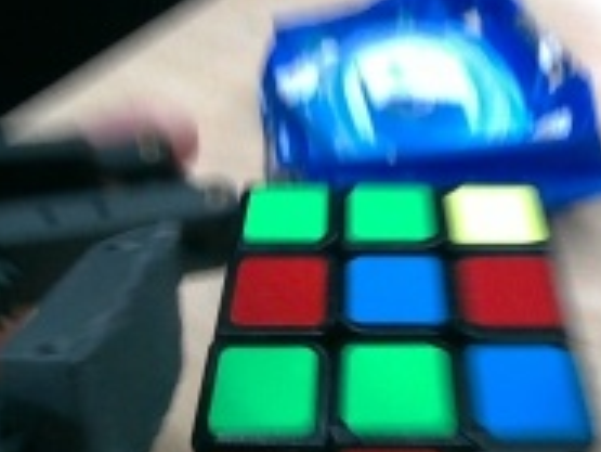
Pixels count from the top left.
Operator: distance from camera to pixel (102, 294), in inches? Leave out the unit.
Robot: 3.0
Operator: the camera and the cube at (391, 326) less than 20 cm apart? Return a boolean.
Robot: true
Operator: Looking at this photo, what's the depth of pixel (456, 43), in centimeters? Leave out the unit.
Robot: 33.4
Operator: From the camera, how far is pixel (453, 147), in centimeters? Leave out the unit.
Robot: 24.6
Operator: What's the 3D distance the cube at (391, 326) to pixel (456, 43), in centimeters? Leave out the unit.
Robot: 26.7
